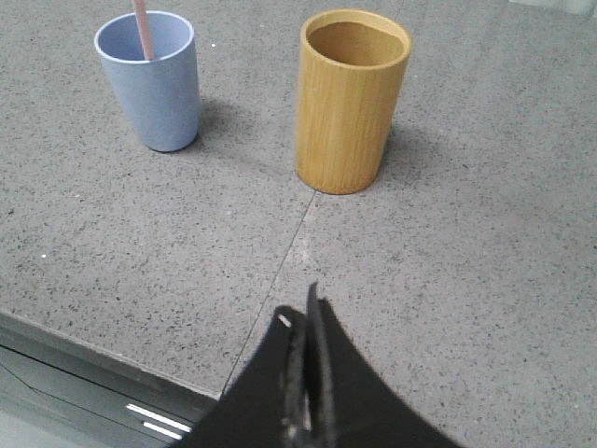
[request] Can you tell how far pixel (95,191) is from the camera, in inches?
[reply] 16.0 in
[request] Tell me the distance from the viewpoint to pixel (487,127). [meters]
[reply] 0.480 m
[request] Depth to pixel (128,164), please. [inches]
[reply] 16.9 in
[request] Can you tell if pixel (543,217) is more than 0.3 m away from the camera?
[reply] yes
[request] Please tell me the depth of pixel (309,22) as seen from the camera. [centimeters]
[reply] 34.5 cm
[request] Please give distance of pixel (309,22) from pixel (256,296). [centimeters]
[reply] 20.9 cm
